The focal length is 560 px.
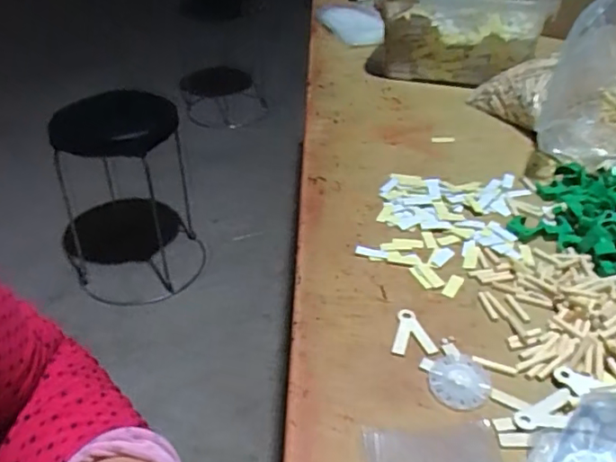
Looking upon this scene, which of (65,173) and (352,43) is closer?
(352,43)

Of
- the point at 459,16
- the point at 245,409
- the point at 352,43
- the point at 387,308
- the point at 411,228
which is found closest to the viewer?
the point at 387,308

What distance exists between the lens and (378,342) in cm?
40.6

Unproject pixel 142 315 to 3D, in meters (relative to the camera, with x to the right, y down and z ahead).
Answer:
(-0.410, 0.209, 1.403)

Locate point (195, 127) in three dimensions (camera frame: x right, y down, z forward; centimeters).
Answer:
(-41.5, -38.3, 208.4)

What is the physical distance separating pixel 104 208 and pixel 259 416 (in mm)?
728

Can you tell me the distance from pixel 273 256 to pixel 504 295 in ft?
3.816

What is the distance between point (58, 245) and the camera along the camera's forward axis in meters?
1.494

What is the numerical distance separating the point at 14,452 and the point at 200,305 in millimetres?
1132

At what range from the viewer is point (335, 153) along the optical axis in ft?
2.081

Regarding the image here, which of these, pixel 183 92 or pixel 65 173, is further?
pixel 183 92

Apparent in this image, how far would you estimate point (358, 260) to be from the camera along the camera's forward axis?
0.482m

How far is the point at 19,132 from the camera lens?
4.472 feet

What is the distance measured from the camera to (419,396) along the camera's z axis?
1.212ft

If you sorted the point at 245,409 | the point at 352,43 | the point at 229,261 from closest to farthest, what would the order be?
1. the point at 352,43
2. the point at 245,409
3. the point at 229,261

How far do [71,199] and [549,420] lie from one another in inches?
51.38

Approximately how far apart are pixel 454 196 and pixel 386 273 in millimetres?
132

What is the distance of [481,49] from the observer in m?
0.728

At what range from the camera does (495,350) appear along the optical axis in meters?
0.399

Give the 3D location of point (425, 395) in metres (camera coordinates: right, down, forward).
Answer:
(0.077, 0.108, 0.369)

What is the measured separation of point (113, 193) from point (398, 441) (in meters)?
1.344

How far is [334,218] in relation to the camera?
0.527 m
